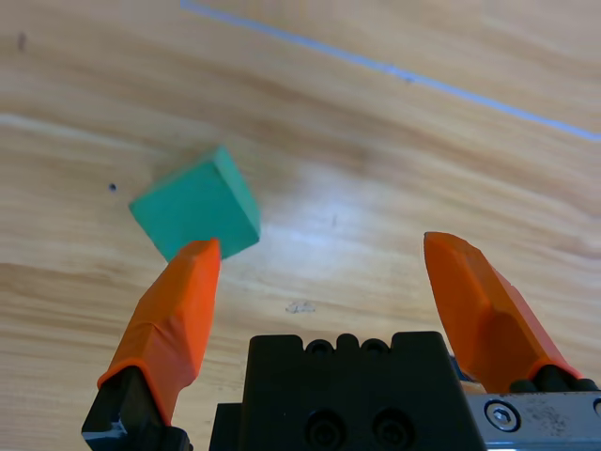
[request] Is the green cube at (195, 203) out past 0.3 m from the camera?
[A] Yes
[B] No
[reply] [B] No
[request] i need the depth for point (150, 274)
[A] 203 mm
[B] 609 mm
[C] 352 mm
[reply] [A] 203 mm
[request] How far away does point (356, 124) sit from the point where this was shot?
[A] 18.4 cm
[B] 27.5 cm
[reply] [A] 18.4 cm
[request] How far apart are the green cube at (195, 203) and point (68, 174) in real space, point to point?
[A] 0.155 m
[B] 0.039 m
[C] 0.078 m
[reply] [C] 0.078 m
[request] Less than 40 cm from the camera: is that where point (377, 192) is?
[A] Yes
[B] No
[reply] [A] Yes
